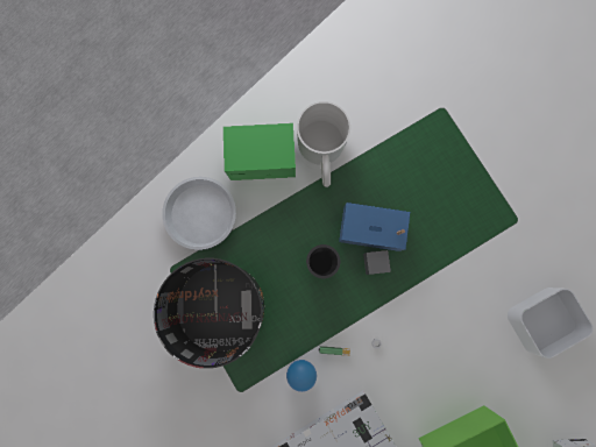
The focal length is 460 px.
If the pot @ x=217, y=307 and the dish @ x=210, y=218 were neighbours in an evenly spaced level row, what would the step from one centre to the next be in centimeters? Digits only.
14
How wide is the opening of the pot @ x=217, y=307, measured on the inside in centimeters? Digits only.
13
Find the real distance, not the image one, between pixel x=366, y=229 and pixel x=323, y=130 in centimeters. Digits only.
17
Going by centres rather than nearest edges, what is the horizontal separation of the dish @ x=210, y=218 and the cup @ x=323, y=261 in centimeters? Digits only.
19
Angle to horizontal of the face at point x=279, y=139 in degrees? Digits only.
0
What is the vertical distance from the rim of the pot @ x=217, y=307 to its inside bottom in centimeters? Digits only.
9
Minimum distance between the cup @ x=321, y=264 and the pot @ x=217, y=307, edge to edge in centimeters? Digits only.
7
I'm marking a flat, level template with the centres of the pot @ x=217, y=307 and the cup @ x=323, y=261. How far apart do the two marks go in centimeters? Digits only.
16
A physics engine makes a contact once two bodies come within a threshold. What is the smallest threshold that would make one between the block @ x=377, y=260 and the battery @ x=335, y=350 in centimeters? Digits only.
11
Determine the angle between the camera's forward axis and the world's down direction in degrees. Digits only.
7
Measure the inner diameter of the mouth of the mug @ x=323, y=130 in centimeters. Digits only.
7
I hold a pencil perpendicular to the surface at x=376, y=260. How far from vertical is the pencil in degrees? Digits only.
0
